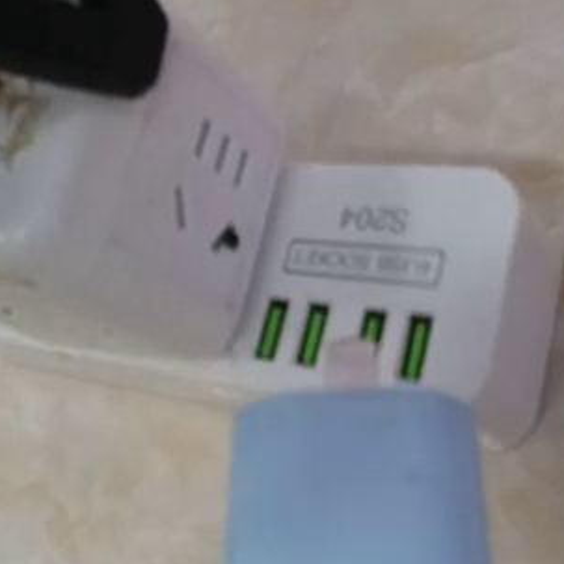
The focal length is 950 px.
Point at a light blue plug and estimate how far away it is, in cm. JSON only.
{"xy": [358, 533], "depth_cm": 8.4}
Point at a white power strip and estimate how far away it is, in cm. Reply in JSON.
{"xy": [429, 263], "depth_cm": 17.1}
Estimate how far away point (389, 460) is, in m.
0.09
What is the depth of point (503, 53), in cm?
22.3
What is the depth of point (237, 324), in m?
0.18
